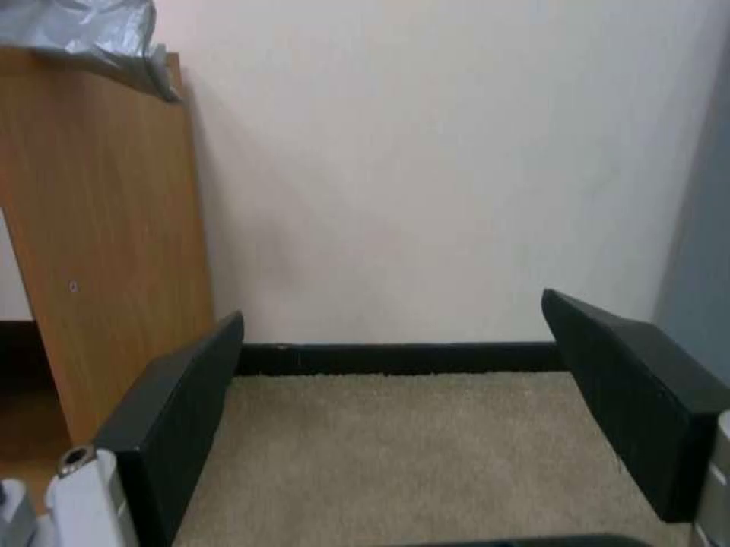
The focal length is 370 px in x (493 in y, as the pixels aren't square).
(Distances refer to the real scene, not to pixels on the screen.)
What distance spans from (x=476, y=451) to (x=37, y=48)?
0.649 m

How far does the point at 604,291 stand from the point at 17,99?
0.839 m

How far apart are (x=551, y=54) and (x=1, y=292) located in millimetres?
698

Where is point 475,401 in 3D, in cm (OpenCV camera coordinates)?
(20.2, 17.8, 68.7)

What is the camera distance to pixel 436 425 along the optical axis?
64.5 centimetres

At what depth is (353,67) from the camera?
567 millimetres

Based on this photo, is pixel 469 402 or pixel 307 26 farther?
pixel 469 402

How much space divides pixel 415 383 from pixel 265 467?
0.977 feet

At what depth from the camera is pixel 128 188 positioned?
42.5 cm

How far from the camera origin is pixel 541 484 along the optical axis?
562mm

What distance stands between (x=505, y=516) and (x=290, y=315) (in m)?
0.434

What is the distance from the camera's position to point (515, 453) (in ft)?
1.981

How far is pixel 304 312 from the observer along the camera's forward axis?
69.7 cm

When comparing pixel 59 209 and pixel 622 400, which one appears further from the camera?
pixel 59 209

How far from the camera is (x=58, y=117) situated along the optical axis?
32.5 cm

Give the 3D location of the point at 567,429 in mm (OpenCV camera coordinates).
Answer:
(349, 203, 639)

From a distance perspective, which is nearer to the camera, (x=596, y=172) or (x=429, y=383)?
(x=596, y=172)

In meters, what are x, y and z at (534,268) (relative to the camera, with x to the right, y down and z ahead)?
(0.306, -0.007, 0.676)

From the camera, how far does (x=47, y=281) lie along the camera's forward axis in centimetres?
31.5

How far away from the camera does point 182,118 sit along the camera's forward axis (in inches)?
21.82

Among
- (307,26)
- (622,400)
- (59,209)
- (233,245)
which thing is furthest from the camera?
(233,245)

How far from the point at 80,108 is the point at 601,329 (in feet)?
1.444

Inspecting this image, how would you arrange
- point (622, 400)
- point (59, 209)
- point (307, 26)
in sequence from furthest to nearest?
point (307, 26)
point (59, 209)
point (622, 400)
